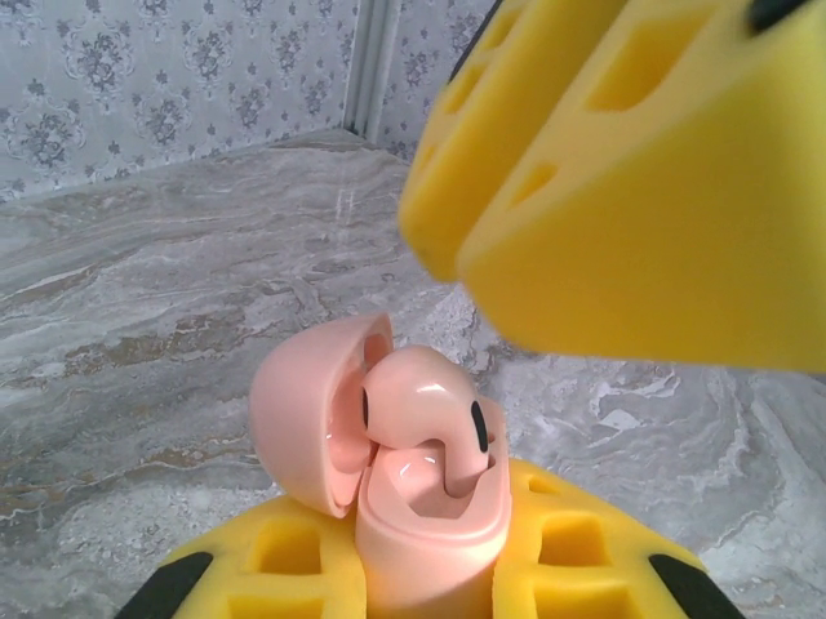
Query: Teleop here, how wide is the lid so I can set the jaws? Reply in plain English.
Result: I'd estimate 15 mm.
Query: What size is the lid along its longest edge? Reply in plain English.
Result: It's about 25 mm long.
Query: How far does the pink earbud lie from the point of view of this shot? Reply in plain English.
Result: Somewhere near 70 mm.
